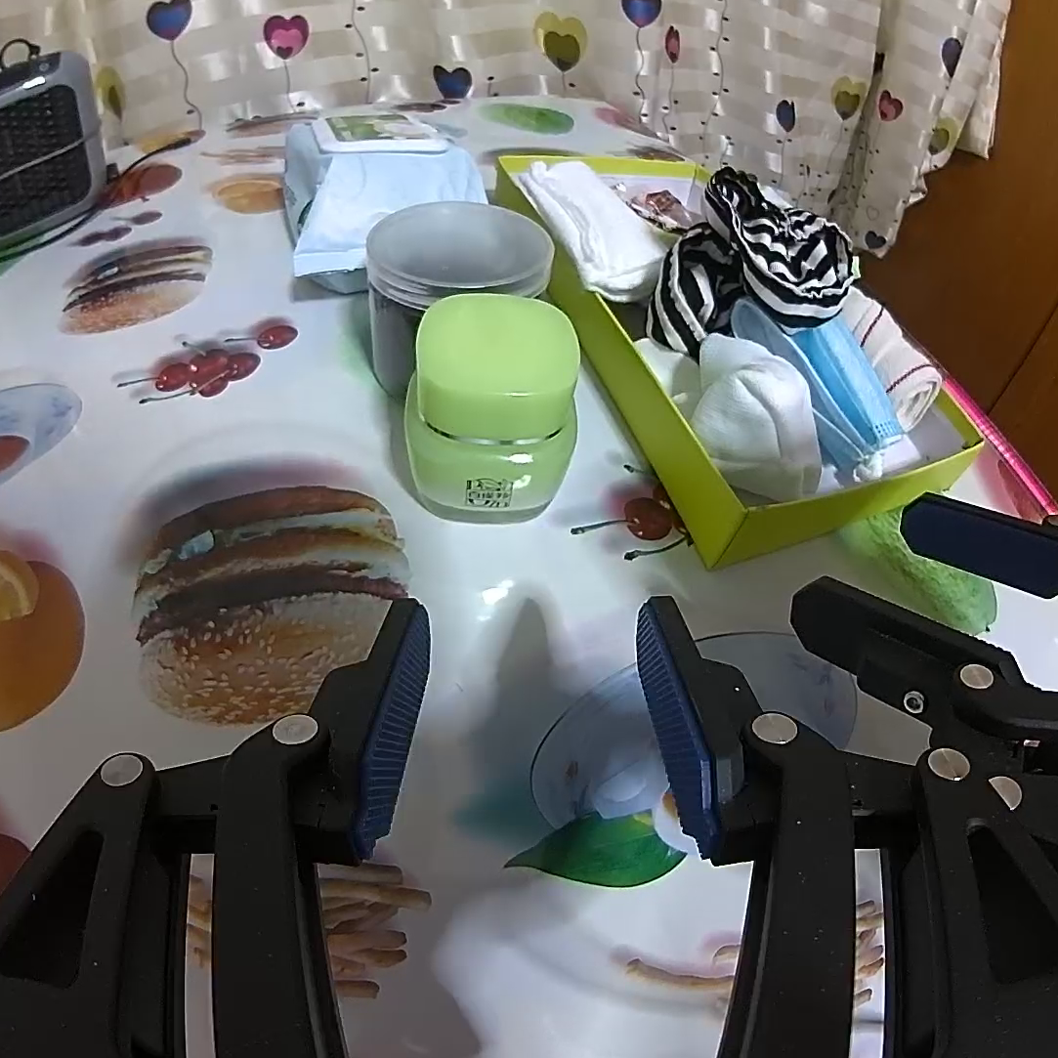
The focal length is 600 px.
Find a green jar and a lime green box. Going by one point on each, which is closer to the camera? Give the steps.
Green jar: at (490, 396), depth ≈ 15.9 cm
Lime green box: at (729, 532), depth ≈ 18.5 cm
Compare the depths: 15.9 < 18.5
Answer: green jar
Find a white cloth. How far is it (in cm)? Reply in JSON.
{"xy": [909, 373], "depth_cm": 22.0}
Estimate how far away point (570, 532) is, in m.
0.205
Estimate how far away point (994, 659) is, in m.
0.082
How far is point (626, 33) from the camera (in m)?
0.546
